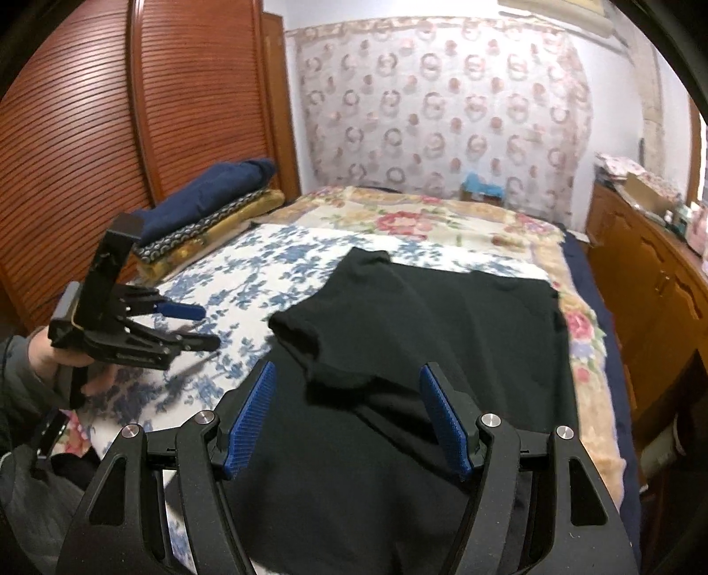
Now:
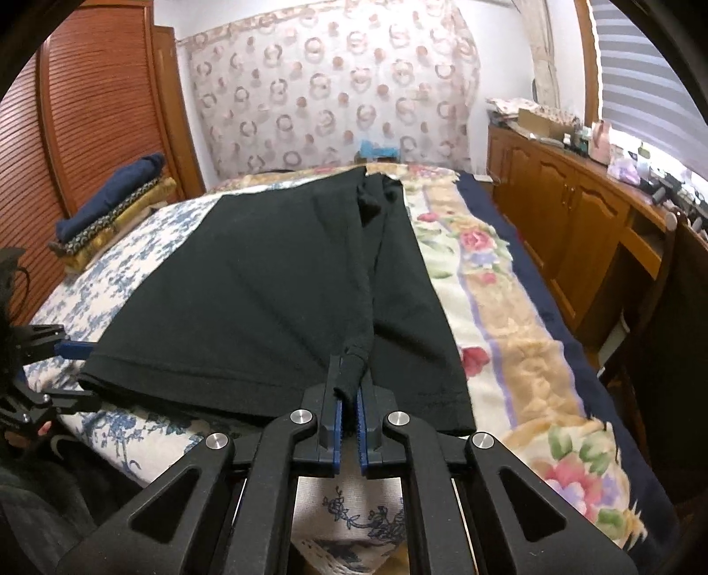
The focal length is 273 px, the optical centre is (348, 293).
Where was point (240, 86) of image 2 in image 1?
[351, 89]
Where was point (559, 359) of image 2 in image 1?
[618, 479]
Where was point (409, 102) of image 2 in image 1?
[521, 141]
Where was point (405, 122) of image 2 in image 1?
[514, 161]
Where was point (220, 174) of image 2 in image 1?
[318, 173]
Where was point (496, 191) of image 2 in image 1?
[591, 254]
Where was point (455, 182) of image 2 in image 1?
[560, 245]
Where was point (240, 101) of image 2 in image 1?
[349, 105]
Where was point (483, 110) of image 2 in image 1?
[590, 164]
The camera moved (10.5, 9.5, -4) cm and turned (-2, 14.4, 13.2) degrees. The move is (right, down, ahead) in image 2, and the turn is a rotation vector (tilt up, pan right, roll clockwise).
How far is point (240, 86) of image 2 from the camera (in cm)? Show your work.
In image 1: (351, 89)
Lens distortion: too large to triangulate
Depth ≈ 160.2 cm
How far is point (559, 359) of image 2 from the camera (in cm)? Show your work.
In image 1: (618, 479)
Lens distortion: too large to triangulate
Depth ≈ 38.5 cm
